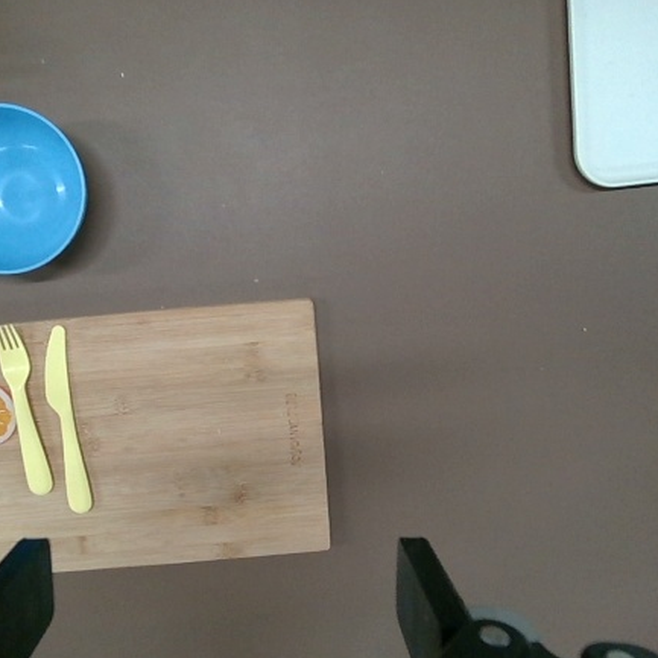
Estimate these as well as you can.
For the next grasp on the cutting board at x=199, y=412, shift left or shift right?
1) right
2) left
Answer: 2)
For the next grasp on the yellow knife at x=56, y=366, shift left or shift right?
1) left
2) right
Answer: 1)
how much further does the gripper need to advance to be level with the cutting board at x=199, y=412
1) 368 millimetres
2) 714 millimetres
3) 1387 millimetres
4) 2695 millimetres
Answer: 1)
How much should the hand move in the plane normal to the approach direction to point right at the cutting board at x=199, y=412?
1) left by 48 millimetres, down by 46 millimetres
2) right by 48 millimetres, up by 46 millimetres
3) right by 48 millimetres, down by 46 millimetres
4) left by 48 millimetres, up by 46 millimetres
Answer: 1)
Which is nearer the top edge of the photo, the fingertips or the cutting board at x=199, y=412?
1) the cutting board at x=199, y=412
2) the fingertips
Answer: 1)
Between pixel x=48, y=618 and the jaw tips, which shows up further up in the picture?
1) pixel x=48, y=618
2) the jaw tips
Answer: 2)
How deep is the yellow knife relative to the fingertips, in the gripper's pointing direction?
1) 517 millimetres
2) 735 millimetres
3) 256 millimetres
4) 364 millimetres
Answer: 4)
